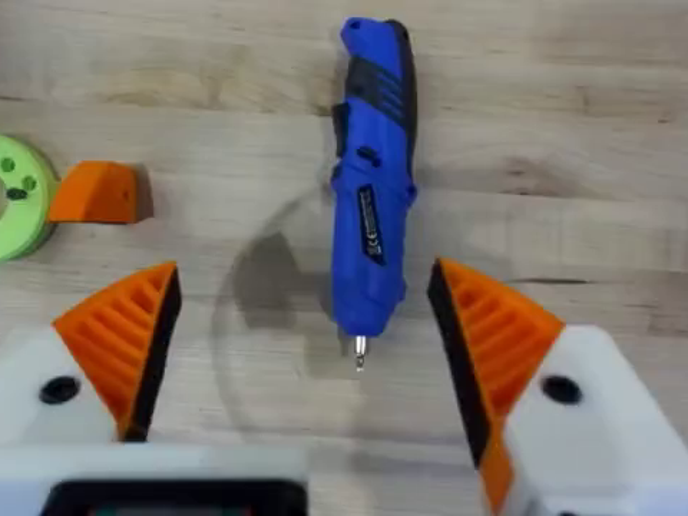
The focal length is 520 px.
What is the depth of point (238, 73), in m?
0.36
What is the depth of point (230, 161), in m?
0.37
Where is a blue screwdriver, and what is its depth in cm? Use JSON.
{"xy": [374, 116], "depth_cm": 32.7}
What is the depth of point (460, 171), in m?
0.36
